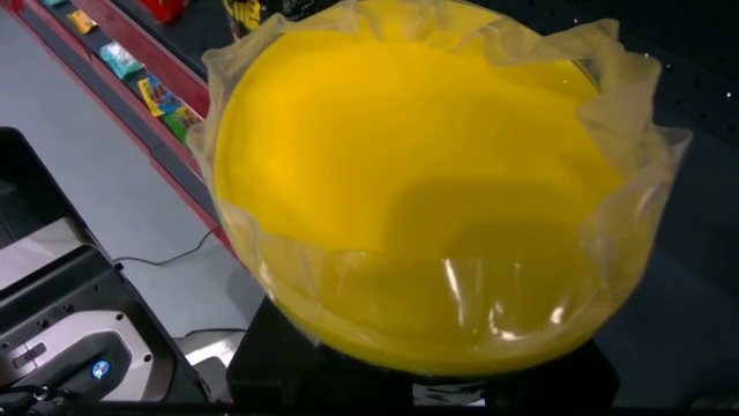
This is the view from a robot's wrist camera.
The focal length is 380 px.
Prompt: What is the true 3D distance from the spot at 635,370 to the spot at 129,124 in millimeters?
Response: 1600 mm

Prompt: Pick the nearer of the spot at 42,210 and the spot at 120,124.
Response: The spot at 42,210

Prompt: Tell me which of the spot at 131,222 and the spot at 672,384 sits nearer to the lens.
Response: The spot at 672,384

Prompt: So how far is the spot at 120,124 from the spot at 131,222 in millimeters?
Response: 402 mm

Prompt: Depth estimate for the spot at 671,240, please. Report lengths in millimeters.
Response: 304 mm

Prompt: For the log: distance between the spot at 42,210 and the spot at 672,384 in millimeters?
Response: 650 mm

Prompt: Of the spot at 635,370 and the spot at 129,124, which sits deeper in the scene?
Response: The spot at 129,124

